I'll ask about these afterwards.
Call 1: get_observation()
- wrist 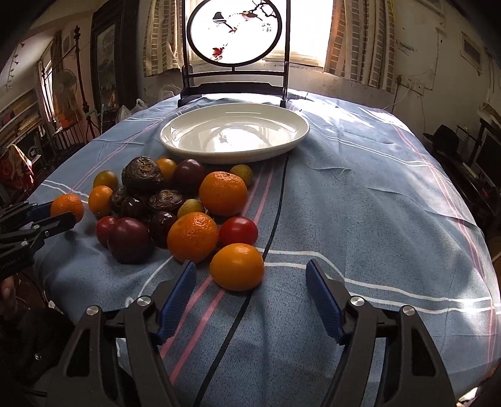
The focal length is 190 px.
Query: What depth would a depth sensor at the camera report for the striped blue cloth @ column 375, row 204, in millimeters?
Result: 197 millimetres
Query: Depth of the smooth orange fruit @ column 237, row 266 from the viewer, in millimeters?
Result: 120 millimetres
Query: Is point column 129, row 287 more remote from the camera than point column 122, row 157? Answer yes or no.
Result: No
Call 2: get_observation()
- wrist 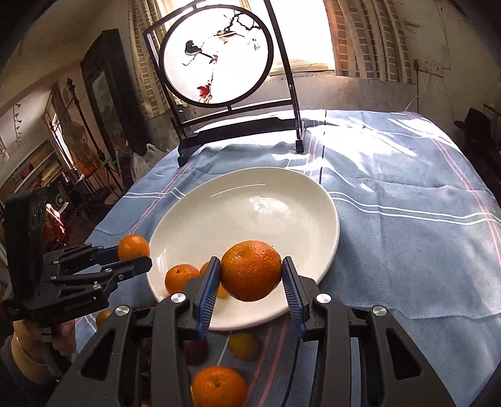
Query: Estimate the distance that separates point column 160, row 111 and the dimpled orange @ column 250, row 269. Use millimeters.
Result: 1296 millimetres
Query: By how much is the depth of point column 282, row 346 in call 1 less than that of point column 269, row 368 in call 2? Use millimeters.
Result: 41 millimetres
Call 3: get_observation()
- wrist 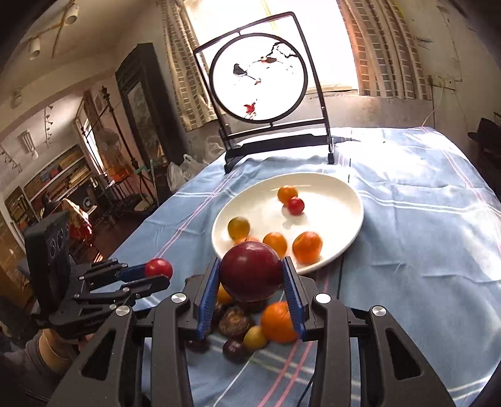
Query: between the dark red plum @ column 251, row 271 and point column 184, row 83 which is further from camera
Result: Point column 184, row 83
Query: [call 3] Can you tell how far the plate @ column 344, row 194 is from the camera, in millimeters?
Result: 311 millimetres
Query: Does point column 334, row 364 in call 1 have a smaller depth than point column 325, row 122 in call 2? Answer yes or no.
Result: Yes
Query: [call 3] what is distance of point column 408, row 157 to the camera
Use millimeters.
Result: 379 millimetres
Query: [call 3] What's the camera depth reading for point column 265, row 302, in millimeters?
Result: 226 millimetres
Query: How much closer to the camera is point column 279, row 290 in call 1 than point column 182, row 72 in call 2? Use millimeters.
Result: 264 millimetres
